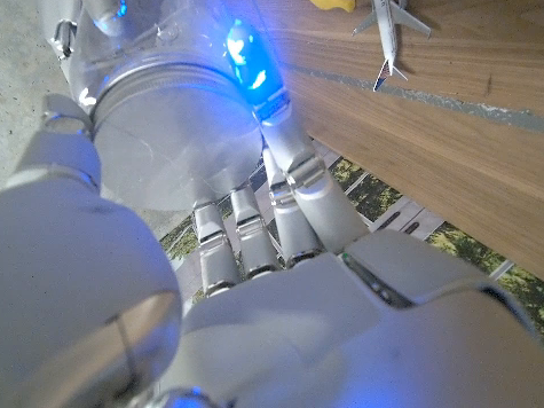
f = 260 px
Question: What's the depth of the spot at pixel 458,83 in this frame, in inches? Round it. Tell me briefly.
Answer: From the viewpoint of this photo, the spot at pixel 458,83 is 13 inches away.

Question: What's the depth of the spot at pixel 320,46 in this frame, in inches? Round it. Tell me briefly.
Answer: From the viewpoint of this photo, the spot at pixel 320,46 is 20 inches away.

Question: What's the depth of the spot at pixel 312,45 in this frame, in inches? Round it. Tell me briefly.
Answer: From the viewpoint of this photo, the spot at pixel 312,45 is 21 inches away.

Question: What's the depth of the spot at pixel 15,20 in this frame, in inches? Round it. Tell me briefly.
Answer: From the viewpoint of this photo, the spot at pixel 15,20 is 24 inches away.

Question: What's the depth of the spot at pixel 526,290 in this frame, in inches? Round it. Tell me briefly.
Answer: From the viewpoint of this photo, the spot at pixel 526,290 is 17 inches away.

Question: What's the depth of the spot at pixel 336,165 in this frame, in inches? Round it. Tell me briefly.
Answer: From the viewpoint of this photo, the spot at pixel 336,165 is 30 inches away.

